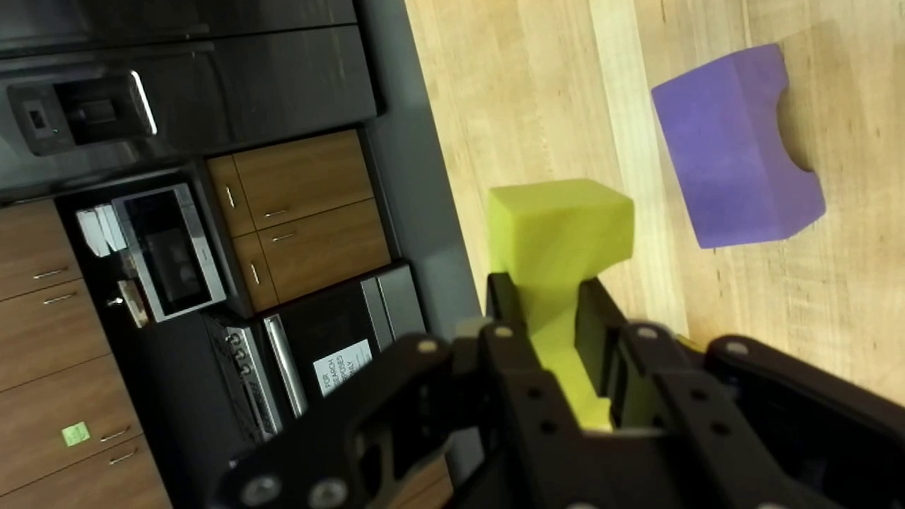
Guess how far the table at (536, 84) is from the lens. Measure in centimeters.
33.8cm from the camera.
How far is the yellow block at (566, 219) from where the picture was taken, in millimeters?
Somewhere near 153mm.
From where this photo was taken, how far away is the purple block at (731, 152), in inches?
The camera is 8.3in from the purple block at (731, 152).
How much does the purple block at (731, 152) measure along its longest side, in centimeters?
Somewhere around 7.7cm.
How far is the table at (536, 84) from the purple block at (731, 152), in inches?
Straight line: 6.1in.
